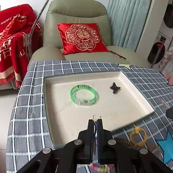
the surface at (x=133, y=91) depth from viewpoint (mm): 334
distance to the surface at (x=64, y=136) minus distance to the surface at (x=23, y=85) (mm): -97
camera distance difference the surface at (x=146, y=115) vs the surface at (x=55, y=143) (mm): 50
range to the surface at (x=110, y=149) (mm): 68
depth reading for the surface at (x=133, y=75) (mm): 447
